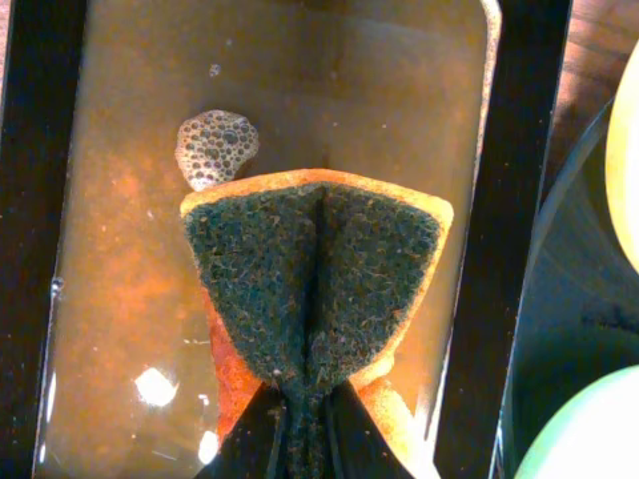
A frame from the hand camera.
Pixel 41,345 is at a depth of 6.6 inches.
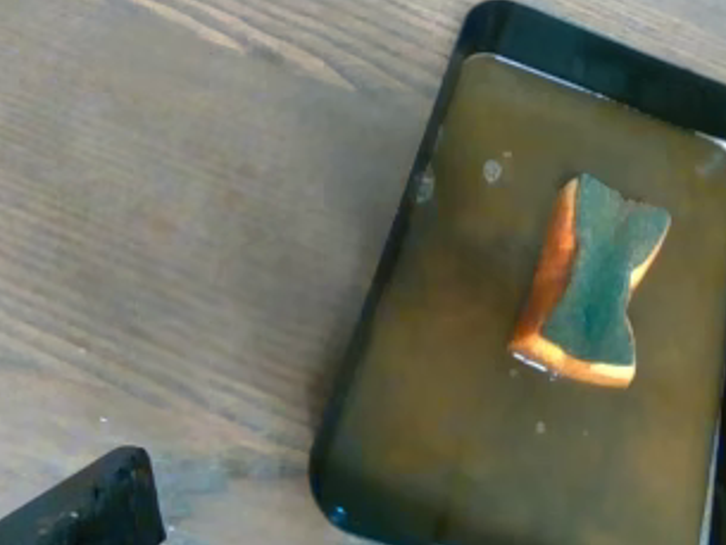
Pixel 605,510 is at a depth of 13.4 inches.
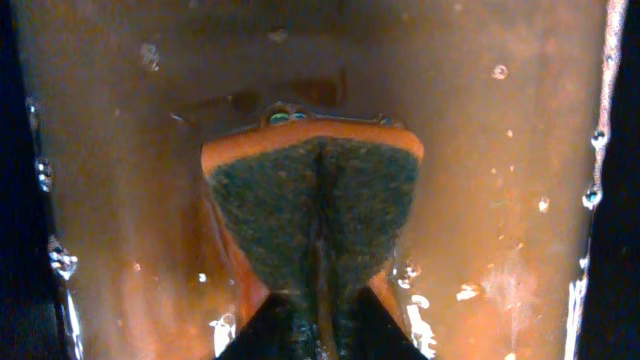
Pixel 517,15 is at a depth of 3.9 inches.
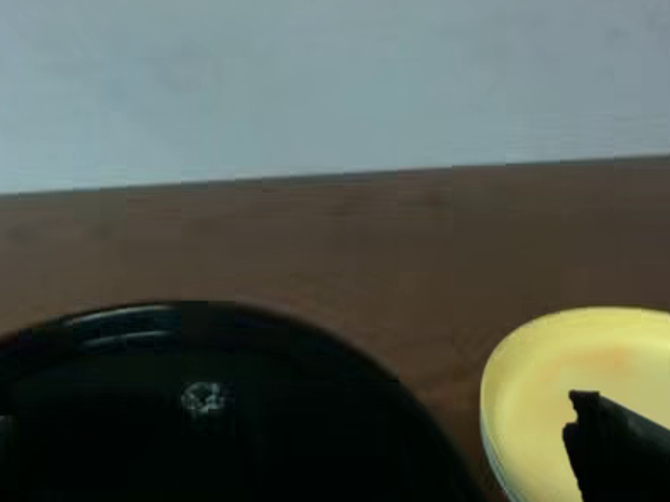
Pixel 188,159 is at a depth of 24.1 inches.
